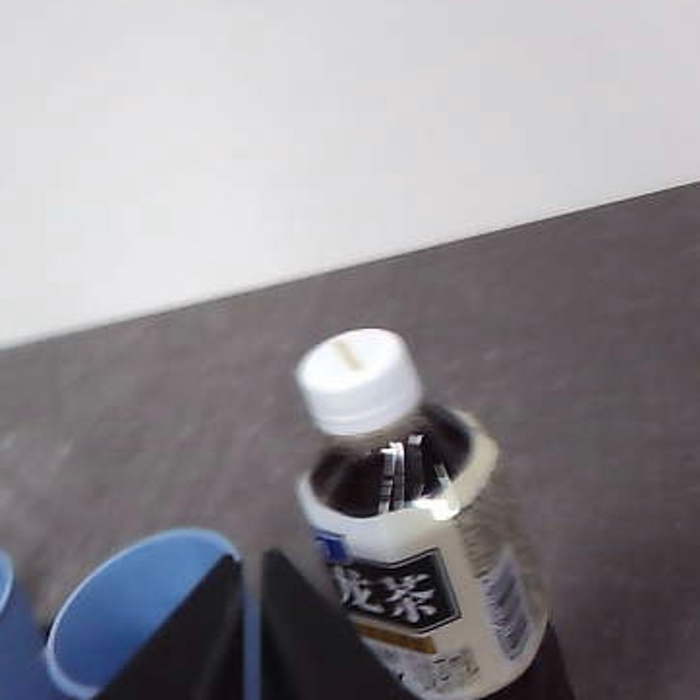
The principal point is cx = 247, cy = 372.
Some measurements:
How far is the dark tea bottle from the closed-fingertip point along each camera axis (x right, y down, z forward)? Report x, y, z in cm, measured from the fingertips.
[4.3, 0.5, 11.8]
